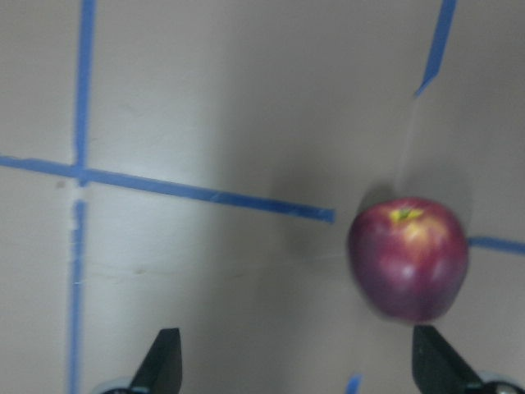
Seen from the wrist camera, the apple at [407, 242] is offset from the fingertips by 74 mm to the right.
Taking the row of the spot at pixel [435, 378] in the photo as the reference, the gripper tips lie above it.
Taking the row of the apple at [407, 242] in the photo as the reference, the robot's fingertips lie below it.
